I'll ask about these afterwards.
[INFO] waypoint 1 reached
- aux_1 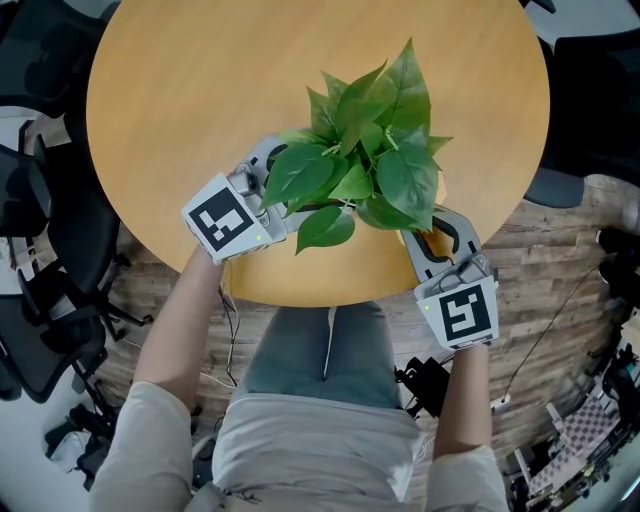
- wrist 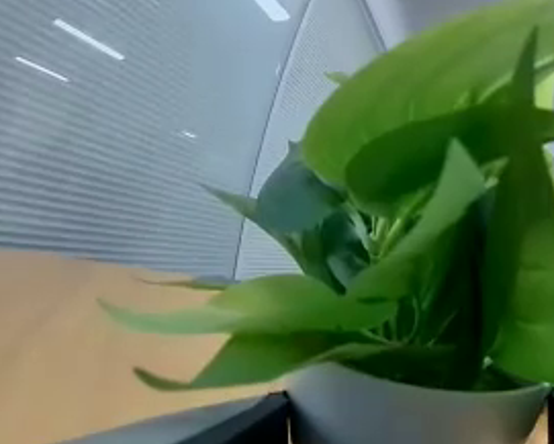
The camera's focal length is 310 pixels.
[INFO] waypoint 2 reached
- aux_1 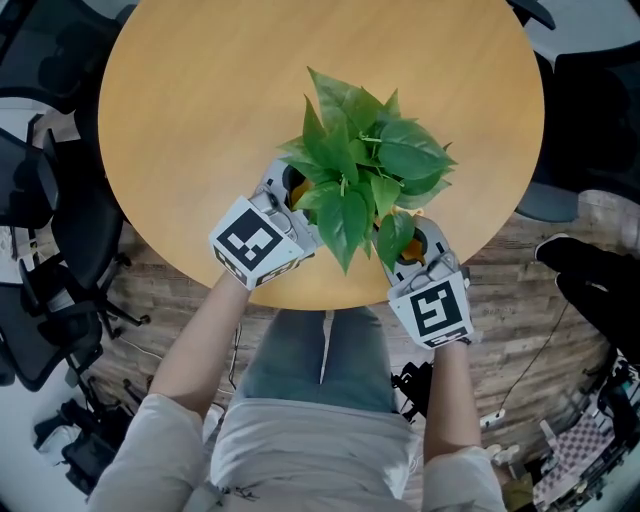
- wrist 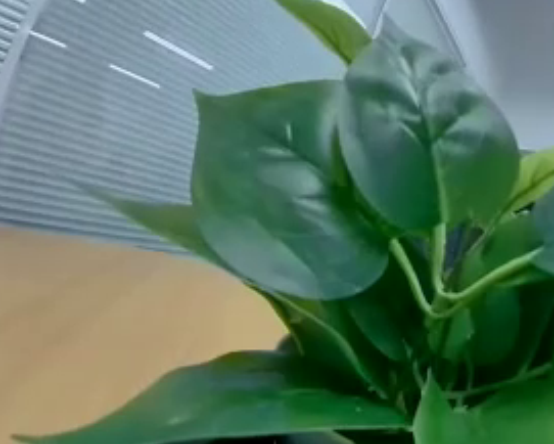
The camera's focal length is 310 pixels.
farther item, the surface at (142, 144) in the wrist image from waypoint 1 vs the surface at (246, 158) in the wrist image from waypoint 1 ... The surface at (246, 158) in the wrist image from waypoint 1
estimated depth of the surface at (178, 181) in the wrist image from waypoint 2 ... 1.0 m
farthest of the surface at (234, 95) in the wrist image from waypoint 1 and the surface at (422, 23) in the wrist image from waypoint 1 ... The surface at (422, 23) in the wrist image from waypoint 1
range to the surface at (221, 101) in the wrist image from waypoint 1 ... 1.2 m
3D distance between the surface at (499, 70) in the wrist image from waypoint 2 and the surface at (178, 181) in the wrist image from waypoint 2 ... 3.5 m
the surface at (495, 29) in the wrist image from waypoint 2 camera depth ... 2.3 m
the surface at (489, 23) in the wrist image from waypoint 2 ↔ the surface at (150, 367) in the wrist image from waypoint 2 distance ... 3.5 m
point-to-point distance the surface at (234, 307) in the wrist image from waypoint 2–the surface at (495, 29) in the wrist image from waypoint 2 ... 3.5 m
